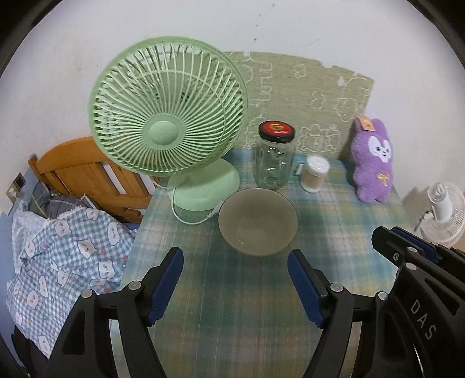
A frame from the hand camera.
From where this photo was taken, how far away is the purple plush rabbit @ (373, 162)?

Its depth is about 32.4 centimetres.

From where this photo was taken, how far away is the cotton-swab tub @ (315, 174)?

Its depth is about 35.1 centimetres.

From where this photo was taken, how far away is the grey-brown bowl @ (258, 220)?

Its depth is about 31.7 centimetres.

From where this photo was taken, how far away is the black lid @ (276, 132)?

Its depth is about 30.5 centimetres.

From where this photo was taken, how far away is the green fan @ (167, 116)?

Its depth is about 16.7 centimetres.

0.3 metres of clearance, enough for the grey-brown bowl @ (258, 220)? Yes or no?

yes

